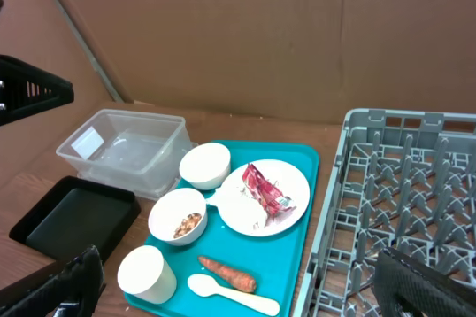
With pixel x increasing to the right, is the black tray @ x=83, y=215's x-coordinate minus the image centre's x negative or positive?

negative

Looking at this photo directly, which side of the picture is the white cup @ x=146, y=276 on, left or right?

left

